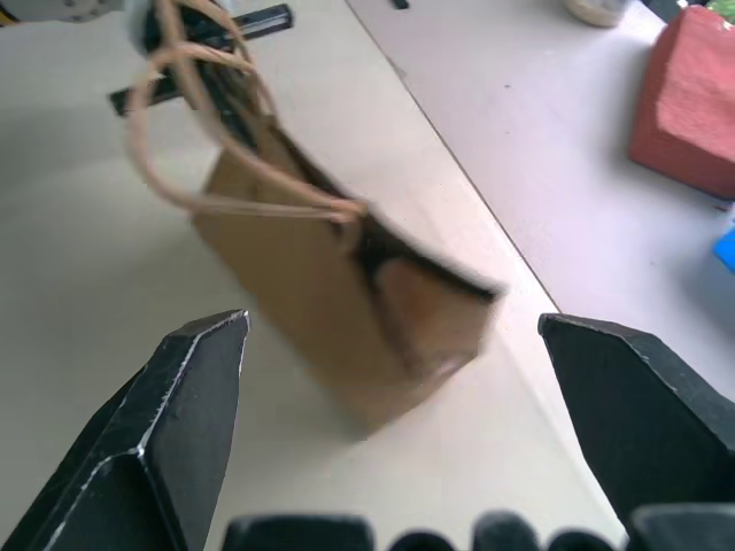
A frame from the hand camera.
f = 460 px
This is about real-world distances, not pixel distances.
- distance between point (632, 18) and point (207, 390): 26 inches
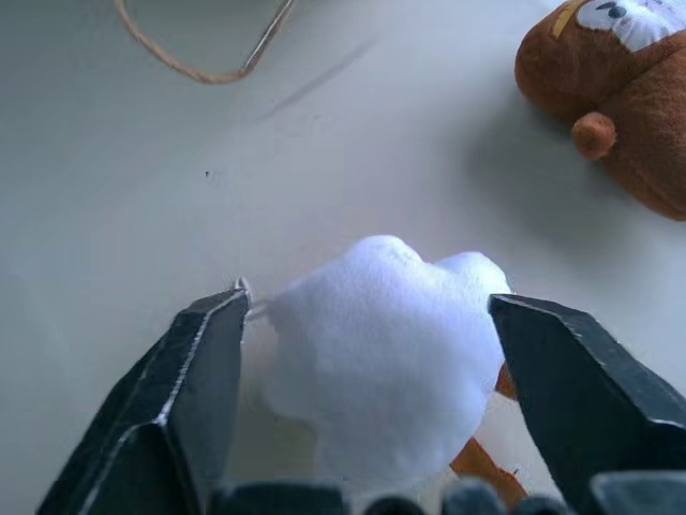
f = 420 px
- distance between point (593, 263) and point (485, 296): 3 inches
